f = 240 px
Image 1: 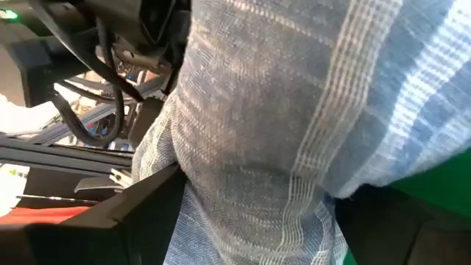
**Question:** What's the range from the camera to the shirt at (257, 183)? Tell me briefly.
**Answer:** Approximately 8 centimeters.

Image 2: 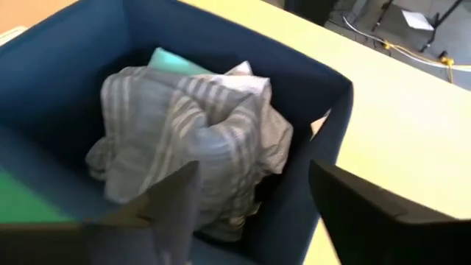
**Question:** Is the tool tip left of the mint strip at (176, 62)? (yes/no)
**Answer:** No

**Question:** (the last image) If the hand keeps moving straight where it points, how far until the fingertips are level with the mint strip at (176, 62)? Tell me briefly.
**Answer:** 30 centimeters forward.

